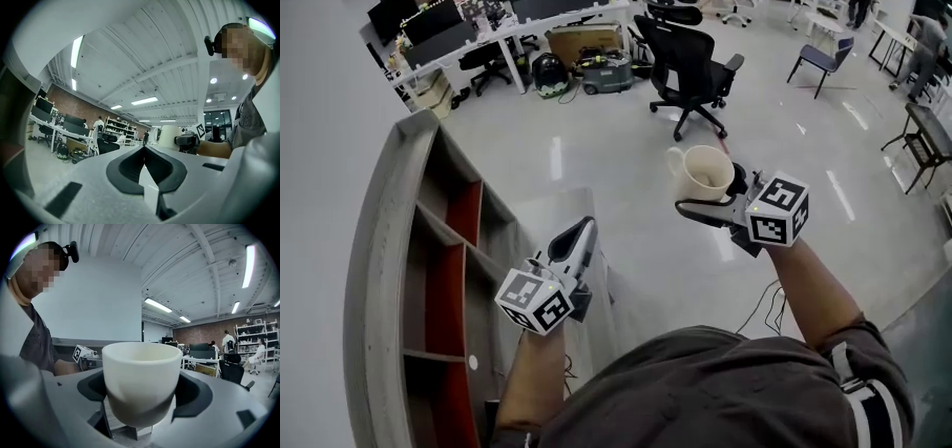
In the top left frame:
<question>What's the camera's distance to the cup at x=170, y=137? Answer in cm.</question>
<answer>21.7 centimeters.</answer>
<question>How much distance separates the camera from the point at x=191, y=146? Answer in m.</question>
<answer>It's 0.221 meters away.</answer>
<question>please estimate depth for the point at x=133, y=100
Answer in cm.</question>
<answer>It's about 359.8 centimeters away.</answer>
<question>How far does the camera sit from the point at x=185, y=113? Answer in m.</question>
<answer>The camera is 3.986 meters from the point at x=185, y=113.</answer>
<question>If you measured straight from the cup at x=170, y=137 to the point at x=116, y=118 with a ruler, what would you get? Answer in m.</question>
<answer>Straight line: 5.876 meters.</answer>
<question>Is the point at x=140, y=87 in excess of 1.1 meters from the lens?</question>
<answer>yep</answer>
